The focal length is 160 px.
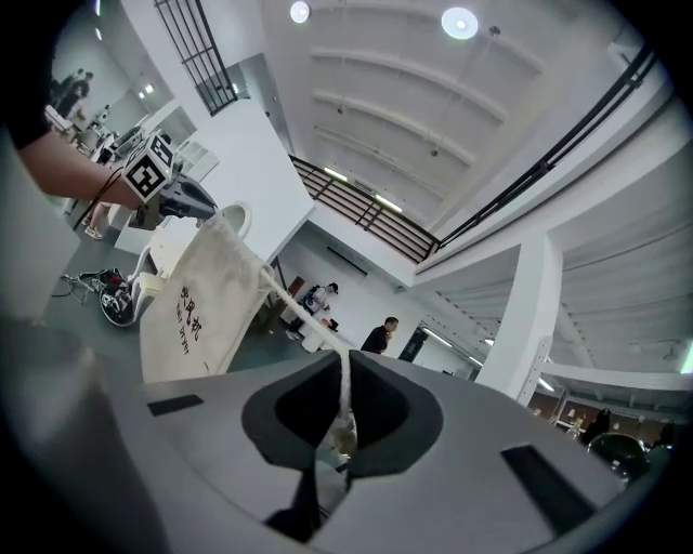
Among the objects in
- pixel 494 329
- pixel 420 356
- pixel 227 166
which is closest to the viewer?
pixel 227 166

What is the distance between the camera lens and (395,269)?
311.0cm

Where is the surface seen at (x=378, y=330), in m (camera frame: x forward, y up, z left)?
(2.397, -0.896, -0.451)

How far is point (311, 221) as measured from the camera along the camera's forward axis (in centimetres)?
332.8

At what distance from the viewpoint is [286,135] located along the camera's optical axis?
15.822 feet

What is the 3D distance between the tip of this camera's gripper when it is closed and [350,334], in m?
4.131

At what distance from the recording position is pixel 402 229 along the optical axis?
3411 mm

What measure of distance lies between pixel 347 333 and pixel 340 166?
6.529m

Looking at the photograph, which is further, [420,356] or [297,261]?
[420,356]

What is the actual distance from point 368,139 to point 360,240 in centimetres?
397.2

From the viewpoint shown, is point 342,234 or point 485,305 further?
point 342,234

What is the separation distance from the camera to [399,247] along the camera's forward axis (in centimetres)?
333.3

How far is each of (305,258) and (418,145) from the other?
14.814ft

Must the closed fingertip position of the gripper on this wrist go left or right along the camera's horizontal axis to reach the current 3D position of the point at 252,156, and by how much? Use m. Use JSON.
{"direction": "left", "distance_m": 1.378}

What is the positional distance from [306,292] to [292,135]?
18.300ft

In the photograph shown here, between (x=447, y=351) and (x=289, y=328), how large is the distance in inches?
204.38

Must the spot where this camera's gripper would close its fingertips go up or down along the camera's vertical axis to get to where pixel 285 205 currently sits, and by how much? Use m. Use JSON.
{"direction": "up", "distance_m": 0.813}

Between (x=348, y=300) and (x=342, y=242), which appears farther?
(x=348, y=300)

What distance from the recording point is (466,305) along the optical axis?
270.8 cm

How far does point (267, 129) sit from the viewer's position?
2031 millimetres

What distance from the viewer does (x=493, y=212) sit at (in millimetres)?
1779

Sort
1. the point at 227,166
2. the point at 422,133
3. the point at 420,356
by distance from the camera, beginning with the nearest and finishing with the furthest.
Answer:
1. the point at 227,166
2. the point at 422,133
3. the point at 420,356

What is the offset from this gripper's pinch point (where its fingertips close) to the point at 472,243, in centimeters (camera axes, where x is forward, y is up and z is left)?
(142.3, 35.3, -135.1)

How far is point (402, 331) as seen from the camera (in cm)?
405.4

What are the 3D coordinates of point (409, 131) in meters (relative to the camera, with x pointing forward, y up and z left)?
(3.574, 3.876, -1.685)

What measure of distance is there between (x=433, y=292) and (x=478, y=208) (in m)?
3.329

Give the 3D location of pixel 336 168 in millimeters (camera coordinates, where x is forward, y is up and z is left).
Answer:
(6561, 4569, 553)
